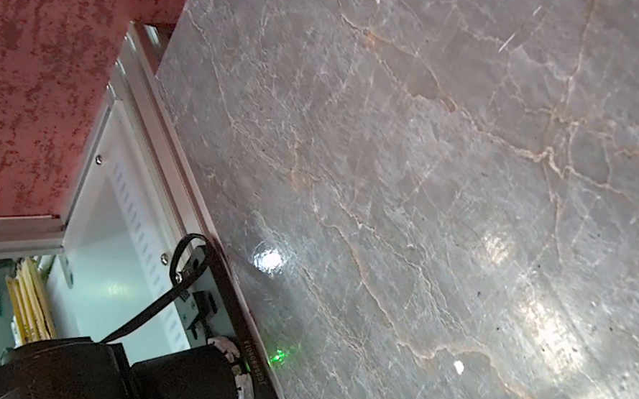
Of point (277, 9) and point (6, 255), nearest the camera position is point (277, 9).
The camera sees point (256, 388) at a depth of 36 cm.
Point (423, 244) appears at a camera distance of 25 cm.
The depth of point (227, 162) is 40 cm.
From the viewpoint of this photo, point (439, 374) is 24 cm away.
